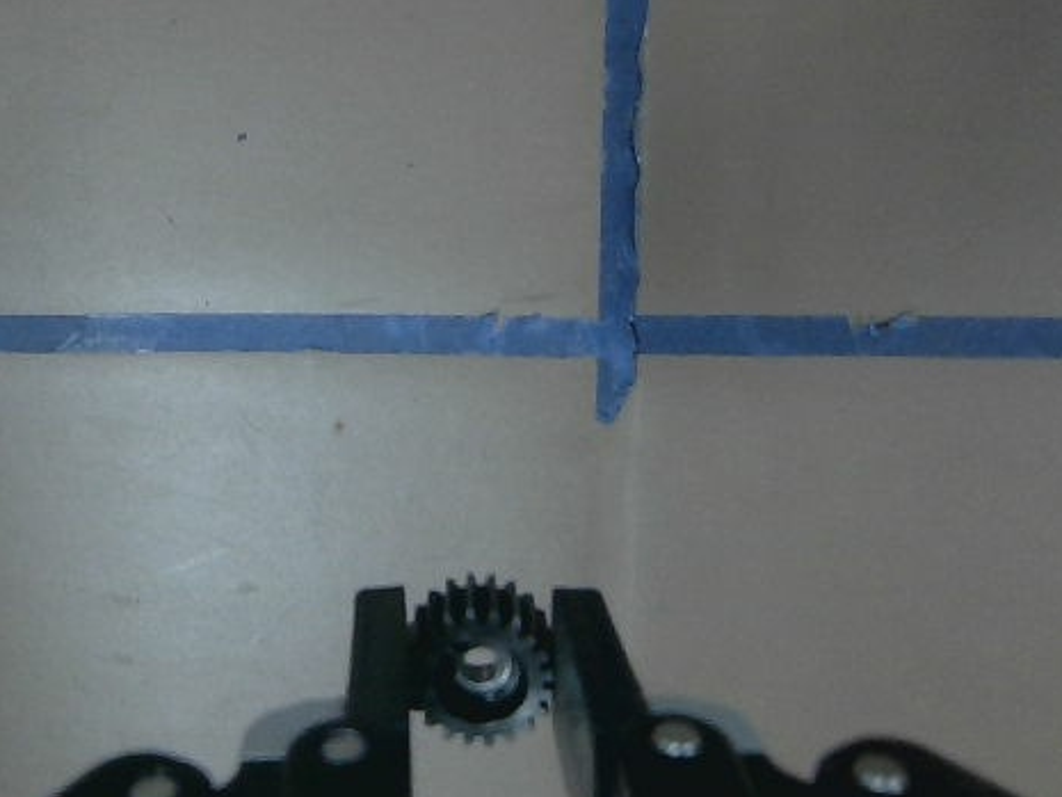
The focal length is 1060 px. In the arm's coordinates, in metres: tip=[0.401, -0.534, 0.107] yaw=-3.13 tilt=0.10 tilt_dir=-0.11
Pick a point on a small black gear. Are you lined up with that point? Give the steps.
Small black gear: pixel (483, 640)
Going straight down, the gripper lands at: (477, 656)
Offset right in the image ≈ 0.001 m
Offset up in the image ≈ 0.008 m
Image right, in the arm's axes = (cos(yaw), sin(yaw)) = (cos(-3.13), sin(-3.13)) = (-1.000, -0.012)
Image up, in the arm's axes = (-sin(yaw), cos(yaw)) = (0.012, -1.000)
Move = offset right * image right + offset up * image up = 0.001 * (-1.000, -0.012) + 0.008 * (0.012, -1.000) = (-0.001, -0.008) m
Target = tip + move = (0.401, -0.534) + (-0.001, -0.008) = (0.400, -0.542) m
Length of the move = sqrt((-0.001)^2 + (-0.008)^2) = 0.008 m
Lined up (within 0.02 m)? 0.008 < 0.02, so yes
